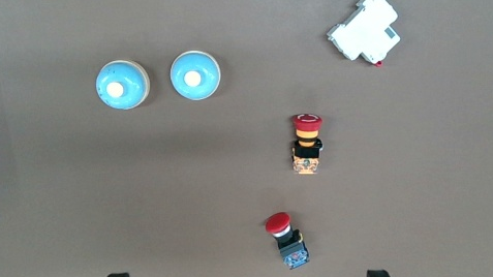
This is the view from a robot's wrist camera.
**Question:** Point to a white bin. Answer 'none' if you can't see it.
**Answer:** none

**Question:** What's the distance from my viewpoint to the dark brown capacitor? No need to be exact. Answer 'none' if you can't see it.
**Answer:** none

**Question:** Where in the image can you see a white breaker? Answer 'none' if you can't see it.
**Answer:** (365, 28)

